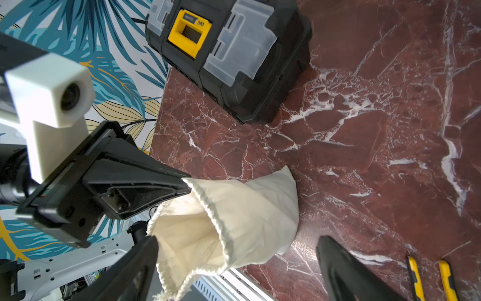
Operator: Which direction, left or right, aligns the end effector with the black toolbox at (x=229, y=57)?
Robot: left
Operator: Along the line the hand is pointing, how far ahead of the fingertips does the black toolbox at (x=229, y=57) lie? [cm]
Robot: 26.9 cm
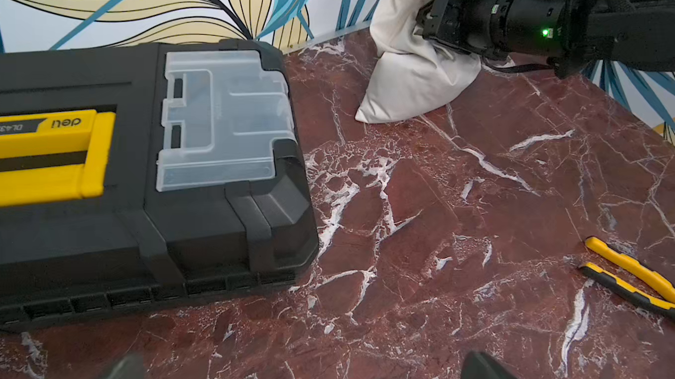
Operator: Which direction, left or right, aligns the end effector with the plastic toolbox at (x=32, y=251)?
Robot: left
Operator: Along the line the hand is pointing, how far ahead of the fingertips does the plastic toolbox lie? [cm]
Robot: 10.5 cm
